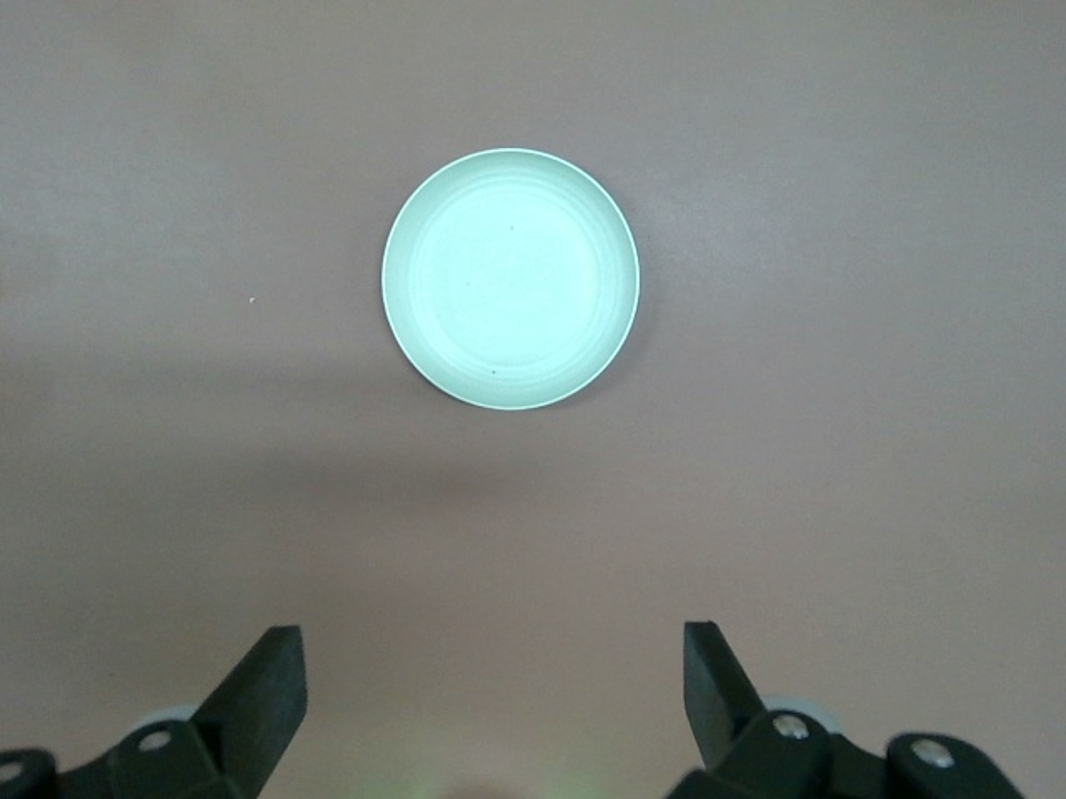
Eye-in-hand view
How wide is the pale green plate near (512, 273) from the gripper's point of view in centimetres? The pale green plate near (512, 273): about 22.2 cm.
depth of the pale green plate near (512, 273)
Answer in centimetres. The camera is 57.5 cm from the pale green plate near (512, 273).
